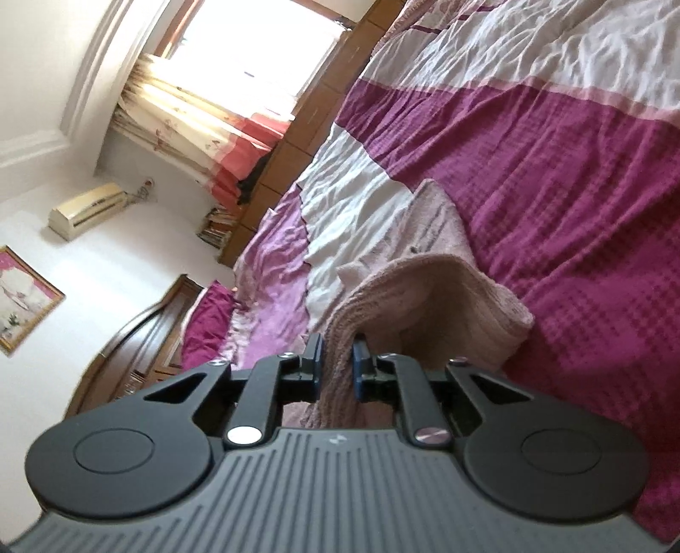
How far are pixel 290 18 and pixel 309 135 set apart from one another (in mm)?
1259

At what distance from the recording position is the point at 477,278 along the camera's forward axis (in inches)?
5.46

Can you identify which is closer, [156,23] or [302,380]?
[302,380]

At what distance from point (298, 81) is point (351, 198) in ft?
7.860

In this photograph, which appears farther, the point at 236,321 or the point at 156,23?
the point at 156,23

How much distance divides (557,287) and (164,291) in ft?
7.487

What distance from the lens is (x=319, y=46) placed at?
2.365 meters

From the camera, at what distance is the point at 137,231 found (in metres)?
2.268

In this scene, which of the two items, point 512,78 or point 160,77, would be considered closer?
point 512,78

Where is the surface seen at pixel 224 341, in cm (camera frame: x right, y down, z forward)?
(-48.5, 32.6, 124.8)

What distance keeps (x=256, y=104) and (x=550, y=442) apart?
2.871m

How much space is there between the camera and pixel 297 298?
69.6 centimetres

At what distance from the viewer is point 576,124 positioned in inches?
6.61

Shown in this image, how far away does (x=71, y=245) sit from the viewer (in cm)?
164.5

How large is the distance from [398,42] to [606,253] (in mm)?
912

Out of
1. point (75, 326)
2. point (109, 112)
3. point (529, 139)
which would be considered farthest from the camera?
point (109, 112)

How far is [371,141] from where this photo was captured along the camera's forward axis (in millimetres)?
714

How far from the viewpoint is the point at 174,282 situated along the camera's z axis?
204.0 centimetres

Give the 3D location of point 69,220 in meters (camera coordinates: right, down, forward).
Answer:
(-1.888, -0.309, 1.594)

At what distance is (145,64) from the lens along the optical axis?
2097 mm

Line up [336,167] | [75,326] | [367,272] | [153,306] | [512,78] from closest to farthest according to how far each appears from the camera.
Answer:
[512,78] → [367,272] → [336,167] → [75,326] → [153,306]

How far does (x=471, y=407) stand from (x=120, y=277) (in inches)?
90.13

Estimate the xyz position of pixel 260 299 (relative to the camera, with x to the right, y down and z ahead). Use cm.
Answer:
(-29.4, 13.1, 115.1)
